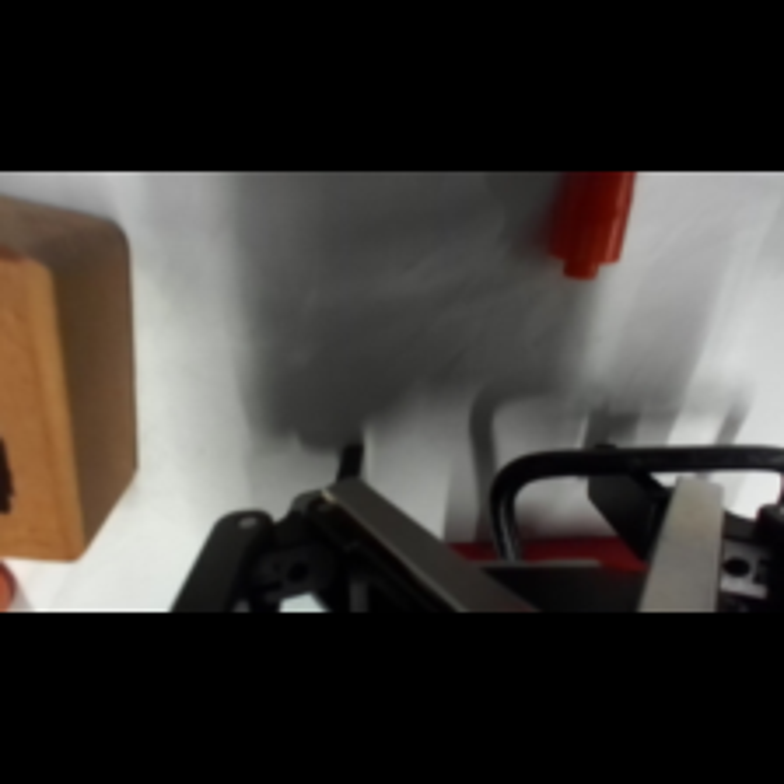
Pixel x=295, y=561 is 0.053 metres above the tabletop.
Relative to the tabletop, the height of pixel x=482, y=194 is 0.000 metres.
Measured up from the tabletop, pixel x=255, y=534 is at 0.054 metres.
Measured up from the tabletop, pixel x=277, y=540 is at 0.050 metres.
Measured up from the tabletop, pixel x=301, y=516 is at 0.043 metres.
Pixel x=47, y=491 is 0.036 metres above the tabletop.
